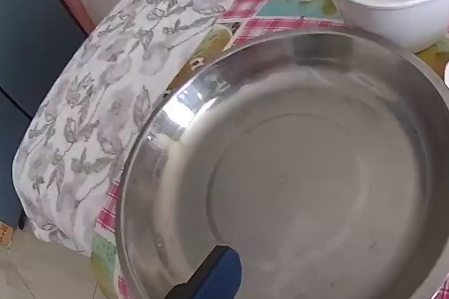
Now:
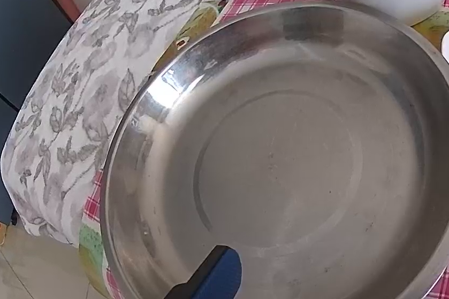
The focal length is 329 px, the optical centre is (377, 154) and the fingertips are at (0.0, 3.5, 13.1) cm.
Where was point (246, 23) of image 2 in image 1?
[259, 48]
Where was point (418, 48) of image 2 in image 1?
[421, 76]
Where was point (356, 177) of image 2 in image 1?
[362, 198]
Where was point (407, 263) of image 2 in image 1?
[408, 279]
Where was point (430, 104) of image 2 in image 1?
[432, 129]
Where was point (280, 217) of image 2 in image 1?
[288, 234]
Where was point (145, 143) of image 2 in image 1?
[159, 159]
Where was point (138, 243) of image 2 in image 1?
[152, 253]
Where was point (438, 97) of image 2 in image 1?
[440, 123]
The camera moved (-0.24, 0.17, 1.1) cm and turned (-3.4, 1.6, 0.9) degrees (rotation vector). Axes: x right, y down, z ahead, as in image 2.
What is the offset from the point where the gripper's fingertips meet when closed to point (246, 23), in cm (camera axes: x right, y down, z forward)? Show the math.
In image 1: (259, 48)
Lens distortion: too large to triangulate
Depth ≈ 22.1 cm
Right of the camera ≈ -9.9 cm
Down from the camera ≈ -9.9 cm
From the fingertips = (right, down, depth) − fingertips = (-9.9, -9.9, 22.1) − (0.0, 3.5, 13.1) = (-9.9, -13.4, 9.0) cm
Would the fingertips close on that exact spot? no
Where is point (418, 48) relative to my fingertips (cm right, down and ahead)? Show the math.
In image 1: (421, 76)
Lens distortion: small
Without the rotation = (421, 76) rotated by (3.4, -1.6, -0.9) degrees = (411, 55)
Shift in x = 411 − 418 = -7 px, too small to triangulate
Depth ≈ 19.0 cm
Right of the camera ≈ 2.5 cm
Down from the camera ≈ -6.4 cm
From the fingertips = (right, down, depth) − fingertips = (2.5, -6.4, 19.0) − (0.0, 3.5, 13.1) = (2.5, -9.9, 5.9) cm
Would the fingertips close on that exact spot? no
